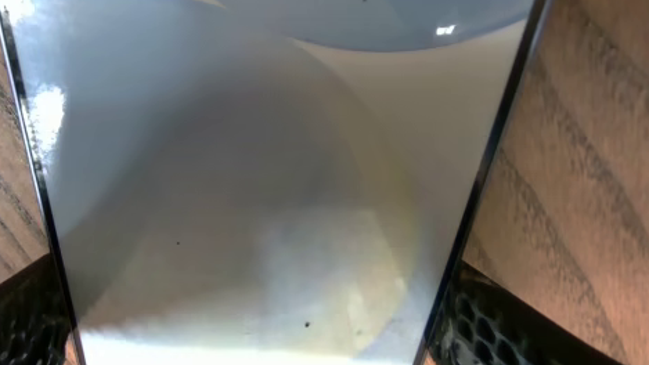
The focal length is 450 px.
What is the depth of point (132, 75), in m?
0.07
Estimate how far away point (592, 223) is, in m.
0.09
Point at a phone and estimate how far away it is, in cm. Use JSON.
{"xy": [269, 24], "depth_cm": 6.4}
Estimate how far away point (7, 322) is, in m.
0.07
